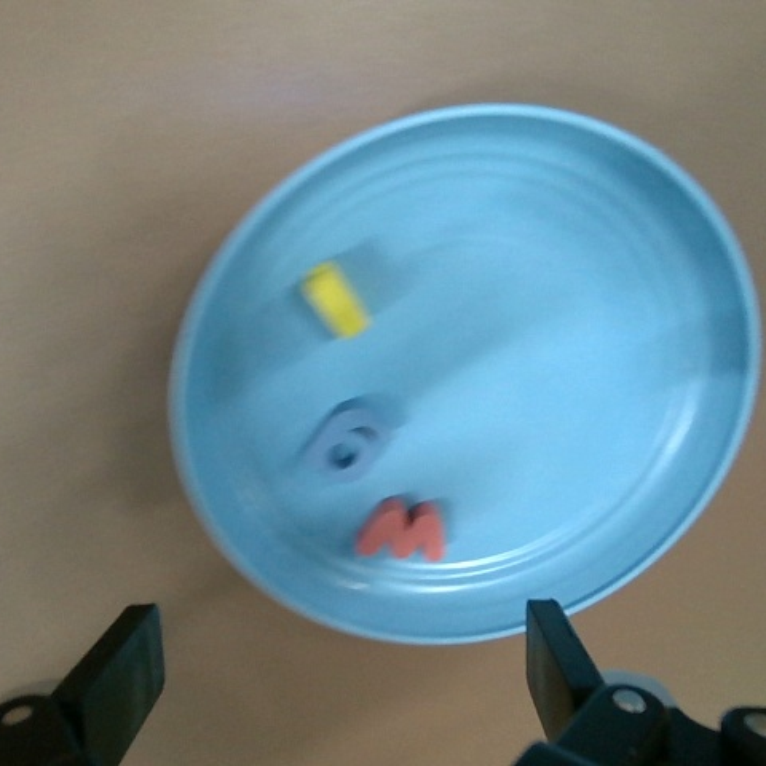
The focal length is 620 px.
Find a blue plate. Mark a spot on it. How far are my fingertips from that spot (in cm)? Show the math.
Where the fingertips would meet: at (345, 610), depth ≈ 16.4 cm
Blue plate: at (554, 358), depth ≈ 22.4 cm
Forward = object depth - fingertip depth = 22.4 - 16.4 = 6.0 cm
Right of the fingertips ≈ 7.2 cm
Down from the fingertips ≈ -7.0 cm
Total distance = √(forward² + right² + down²) = √(6.0² + 7.2² + (-7.0)²) = 11.7 cm
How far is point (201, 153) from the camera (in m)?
0.188
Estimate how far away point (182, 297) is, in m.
0.205
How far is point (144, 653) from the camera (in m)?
0.138
